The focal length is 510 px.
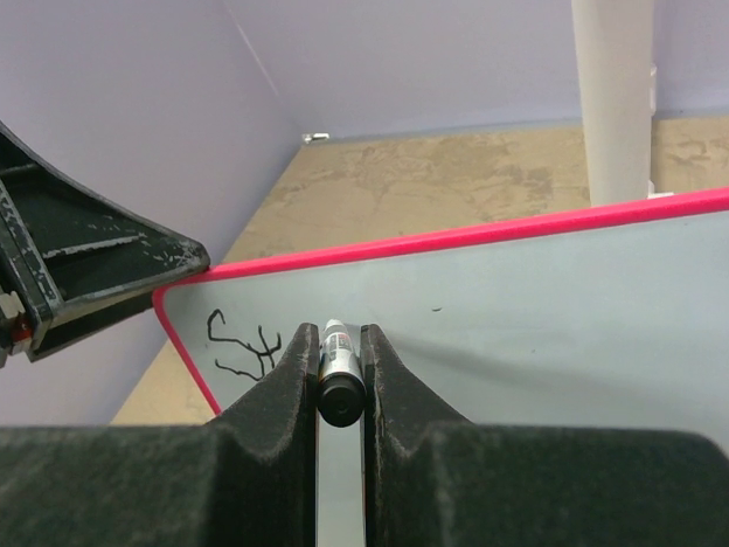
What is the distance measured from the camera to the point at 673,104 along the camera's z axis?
1.935 feet

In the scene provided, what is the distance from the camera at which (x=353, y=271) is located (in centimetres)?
22.9

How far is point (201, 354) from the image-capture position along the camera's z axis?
0.29 m

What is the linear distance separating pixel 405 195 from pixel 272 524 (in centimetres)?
64.1

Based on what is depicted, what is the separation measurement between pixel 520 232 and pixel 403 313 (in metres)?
0.06

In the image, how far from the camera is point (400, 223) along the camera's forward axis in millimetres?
646

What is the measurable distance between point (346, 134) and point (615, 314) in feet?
2.41

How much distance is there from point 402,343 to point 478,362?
0.04 metres

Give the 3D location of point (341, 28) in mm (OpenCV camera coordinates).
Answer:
(-33, -341, 709)

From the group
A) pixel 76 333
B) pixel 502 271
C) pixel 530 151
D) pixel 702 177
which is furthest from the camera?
pixel 530 151

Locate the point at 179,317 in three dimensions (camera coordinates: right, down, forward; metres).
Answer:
(-0.105, 0.025, 0.284)

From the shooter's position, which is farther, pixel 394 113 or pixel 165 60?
pixel 394 113

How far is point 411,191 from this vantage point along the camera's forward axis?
26.74 inches

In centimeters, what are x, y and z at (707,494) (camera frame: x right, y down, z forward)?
(2.2, 1.4, 3.2)

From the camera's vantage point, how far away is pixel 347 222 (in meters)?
0.69

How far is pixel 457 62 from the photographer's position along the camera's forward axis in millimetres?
676

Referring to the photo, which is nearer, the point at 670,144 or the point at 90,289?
the point at 90,289

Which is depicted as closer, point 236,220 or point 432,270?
point 432,270

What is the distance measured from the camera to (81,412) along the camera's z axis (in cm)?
61.8

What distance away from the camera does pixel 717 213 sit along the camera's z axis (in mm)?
166

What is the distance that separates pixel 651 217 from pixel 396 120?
0.66m

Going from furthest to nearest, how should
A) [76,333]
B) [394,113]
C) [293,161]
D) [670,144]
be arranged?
[293,161], [394,113], [670,144], [76,333]

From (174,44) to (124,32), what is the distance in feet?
0.24
